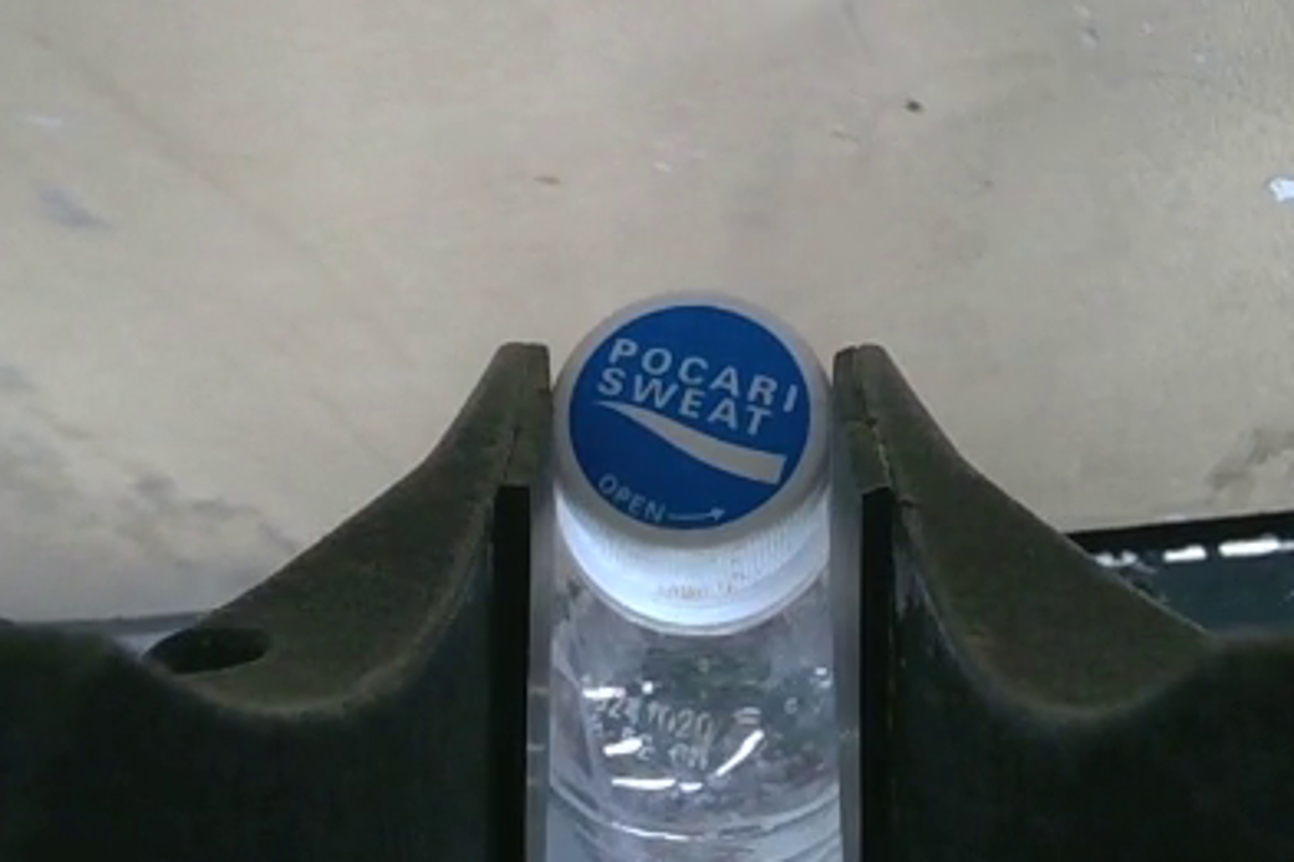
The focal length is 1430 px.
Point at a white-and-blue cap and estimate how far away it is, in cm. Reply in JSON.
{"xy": [686, 386], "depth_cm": 14.3}
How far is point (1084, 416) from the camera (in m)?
0.283
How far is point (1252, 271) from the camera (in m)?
0.236
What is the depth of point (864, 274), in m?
0.264
